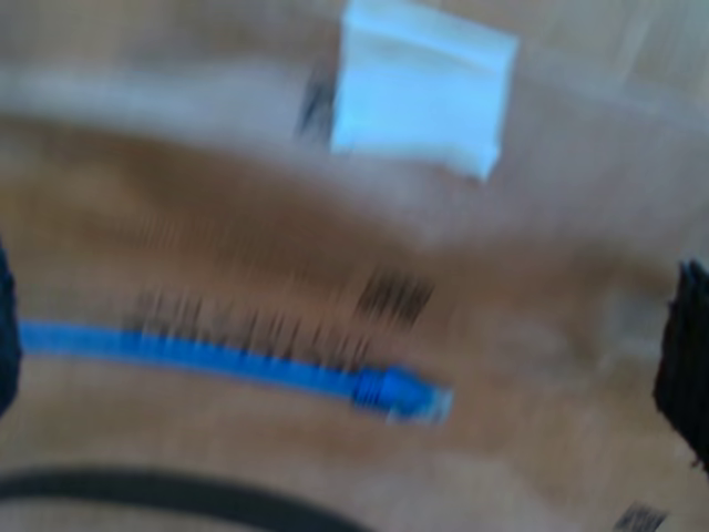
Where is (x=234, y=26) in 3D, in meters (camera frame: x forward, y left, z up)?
(0.234, 0.044, 0.082)

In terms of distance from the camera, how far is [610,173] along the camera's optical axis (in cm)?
26.5

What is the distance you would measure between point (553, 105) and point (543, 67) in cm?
1.5

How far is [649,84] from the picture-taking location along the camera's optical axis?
256 mm

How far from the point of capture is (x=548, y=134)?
25.8cm

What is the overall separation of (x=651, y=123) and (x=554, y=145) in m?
0.04

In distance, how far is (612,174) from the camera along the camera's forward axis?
265 mm

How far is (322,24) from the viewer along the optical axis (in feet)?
0.78

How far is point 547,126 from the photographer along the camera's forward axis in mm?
257

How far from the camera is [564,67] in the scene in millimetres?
251

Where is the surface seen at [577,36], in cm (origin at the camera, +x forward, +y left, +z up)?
(24.8, -7.9, 8.3)

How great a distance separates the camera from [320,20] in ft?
0.78

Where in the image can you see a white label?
(421, 83)
